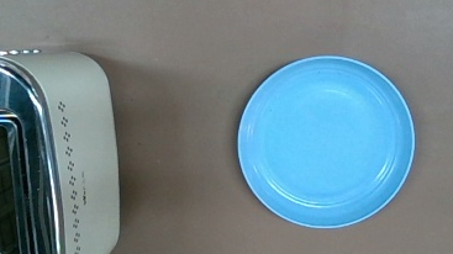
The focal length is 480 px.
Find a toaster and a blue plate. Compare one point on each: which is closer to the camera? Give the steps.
Toaster: pixel (20, 120), depth ~ 37.4 cm
Blue plate: pixel (327, 138), depth ~ 55.1 cm
Comparison: 37.4 < 55.1
Answer: toaster
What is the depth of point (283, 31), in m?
0.541
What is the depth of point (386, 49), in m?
0.543
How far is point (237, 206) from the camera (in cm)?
57.1
